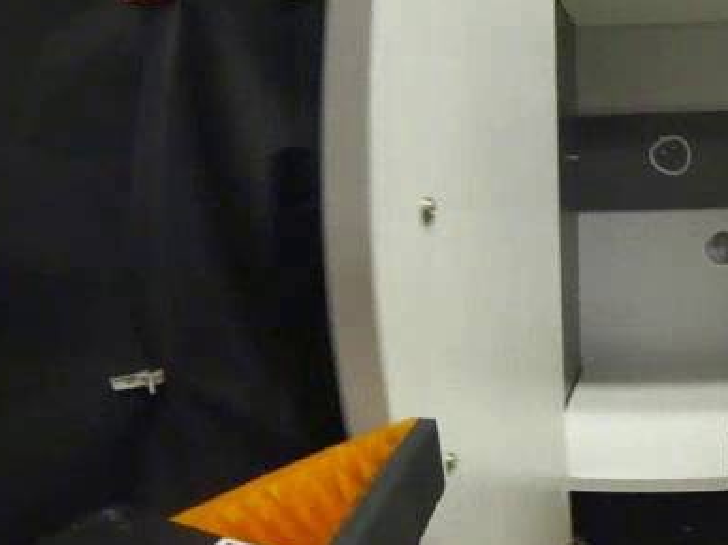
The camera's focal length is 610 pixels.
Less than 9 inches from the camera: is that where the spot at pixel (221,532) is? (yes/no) yes
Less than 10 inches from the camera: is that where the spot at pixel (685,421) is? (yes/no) no
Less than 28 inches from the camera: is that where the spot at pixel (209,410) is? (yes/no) no
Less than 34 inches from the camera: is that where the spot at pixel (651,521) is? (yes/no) yes
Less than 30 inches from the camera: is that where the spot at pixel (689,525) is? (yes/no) yes
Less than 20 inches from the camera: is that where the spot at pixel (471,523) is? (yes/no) yes
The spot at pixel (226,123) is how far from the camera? Depth: 38.3 inches.
